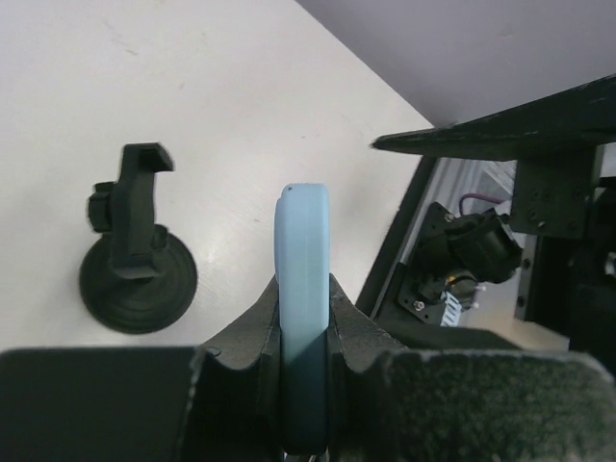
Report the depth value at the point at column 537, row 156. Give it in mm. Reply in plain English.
Measured from the camera, the point at column 537, row 156 is 172 mm away.

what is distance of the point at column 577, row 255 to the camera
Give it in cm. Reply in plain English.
The distance from the camera to the point at column 577, row 255 is 17.3 cm.

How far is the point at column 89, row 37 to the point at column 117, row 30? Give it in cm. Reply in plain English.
The direct distance between the point at column 89, row 37 and the point at column 117, row 30 works out to 3.6 cm.

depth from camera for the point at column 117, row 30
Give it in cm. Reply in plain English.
Looking through the camera, the point at column 117, row 30 is about 46.0 cm away.

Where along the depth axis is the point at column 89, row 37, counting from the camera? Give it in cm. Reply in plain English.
Looking through the camera, the point at column 89, row 37 is about 44.0 cm away.

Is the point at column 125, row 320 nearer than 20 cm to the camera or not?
No

